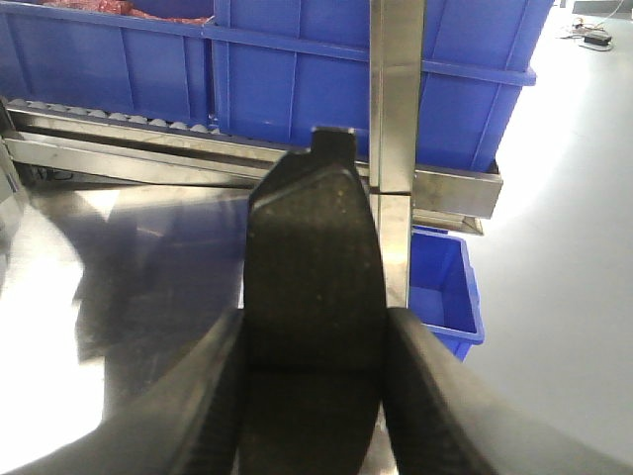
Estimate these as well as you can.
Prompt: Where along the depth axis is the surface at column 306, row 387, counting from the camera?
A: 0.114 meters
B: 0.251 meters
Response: A: 0.114 meters

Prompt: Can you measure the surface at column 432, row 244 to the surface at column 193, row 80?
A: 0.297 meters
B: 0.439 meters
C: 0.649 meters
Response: C: 0.649 meters

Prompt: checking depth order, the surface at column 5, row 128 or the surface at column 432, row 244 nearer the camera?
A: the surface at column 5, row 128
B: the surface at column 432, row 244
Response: A: the surface at column 5, row 128

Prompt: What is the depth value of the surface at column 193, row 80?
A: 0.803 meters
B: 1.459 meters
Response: A: 0.803 meters

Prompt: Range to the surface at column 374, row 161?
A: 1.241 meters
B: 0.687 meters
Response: B: 0.687 meters

